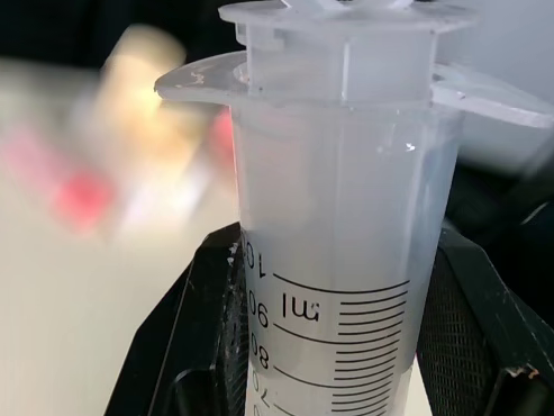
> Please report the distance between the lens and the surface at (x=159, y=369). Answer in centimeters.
~6.1 cm.
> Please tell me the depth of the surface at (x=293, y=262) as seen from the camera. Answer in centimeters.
~7.2 cm.
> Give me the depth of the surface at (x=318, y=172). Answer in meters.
~0.065 m.
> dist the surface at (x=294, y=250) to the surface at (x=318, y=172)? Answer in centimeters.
~1.4 cm.
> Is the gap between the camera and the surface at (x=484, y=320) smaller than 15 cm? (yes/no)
Yes.
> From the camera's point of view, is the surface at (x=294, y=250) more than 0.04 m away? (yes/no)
Yes.
